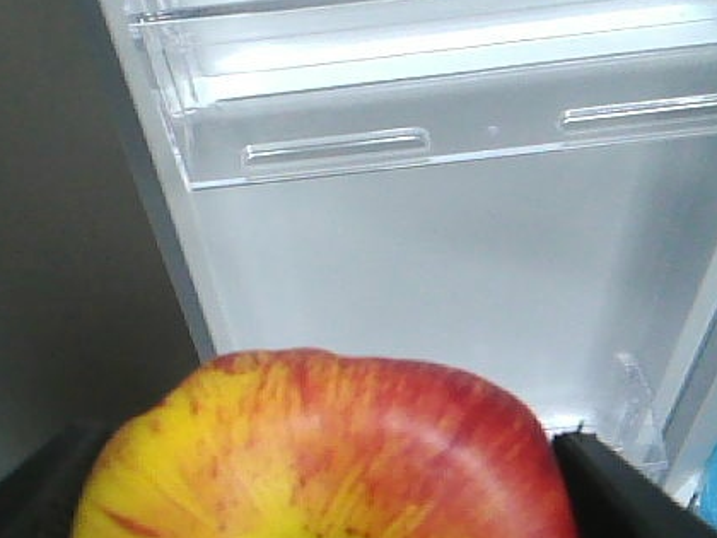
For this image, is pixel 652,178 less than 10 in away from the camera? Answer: No.
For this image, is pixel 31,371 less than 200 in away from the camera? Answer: Yes.
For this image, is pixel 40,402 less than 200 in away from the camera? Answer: Yes.
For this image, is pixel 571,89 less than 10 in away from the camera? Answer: No.
